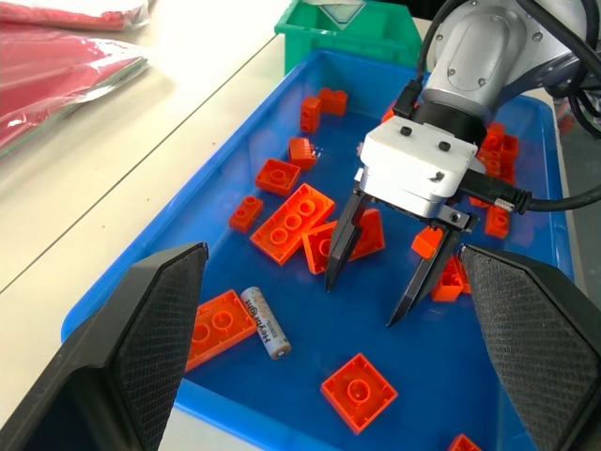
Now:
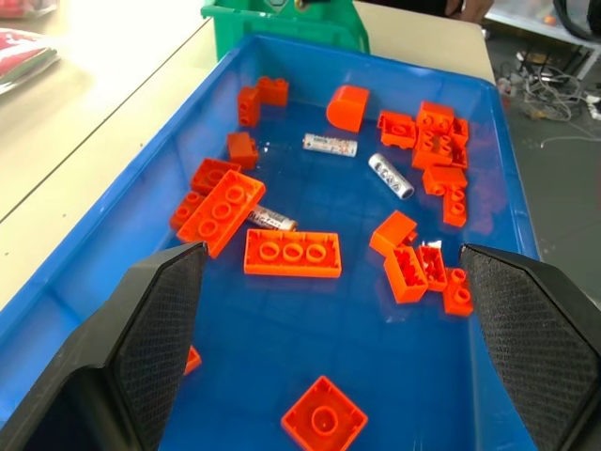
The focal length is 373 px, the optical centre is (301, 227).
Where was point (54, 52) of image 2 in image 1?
[146, 60]
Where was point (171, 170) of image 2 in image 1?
[241, 166]
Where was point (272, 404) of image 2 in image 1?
[314, 373]
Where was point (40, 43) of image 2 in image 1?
[136, 53]
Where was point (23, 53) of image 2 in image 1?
[123, 60]
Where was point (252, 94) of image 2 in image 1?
[314, 103]
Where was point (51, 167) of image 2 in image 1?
[139, 158]
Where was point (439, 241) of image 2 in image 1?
hidden
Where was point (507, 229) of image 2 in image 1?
[545, 241]
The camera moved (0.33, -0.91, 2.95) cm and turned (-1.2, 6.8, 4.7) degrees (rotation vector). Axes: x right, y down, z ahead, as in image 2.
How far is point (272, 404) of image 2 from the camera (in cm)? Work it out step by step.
In image 1: (314, 373)
Lens distortion: small
With the camera's turn undone = (314, 373) rotated by (1.2, -6.8, -4.7) degrees = (281, 364)
Disparity in y = 364 - 404 = -40 px
Pixels from centre = 364 - 227 = 137 px
Depth = (focal length * move down - pixels from centre * move ahead) / disparity = (373 * (-0.91) - 137 * 2.95) / (-40) = (-339.43 - 404.15) / (-40) = -743.58 / (-40) = 18.6 cm
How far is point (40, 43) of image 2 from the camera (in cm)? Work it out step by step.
In image 1: (136, 53)
Lens distortion: small
With the camera's turn undone = (136, 53) rotated by (1.2, -6.8, -4.7) degrees = (62, 49)
Disparity in x = 62 - 40 = 22 px
Pixels from centre = 62 - 301 = -239 px
Depth = (focal length * move right - pixels from centre * move ahead) / disparity = (373 * 0.33 - (-239) * 2.95) / 22 = (123.09 - (-705.05)) / 22 = 828.14 / 22 = 37.6 cm
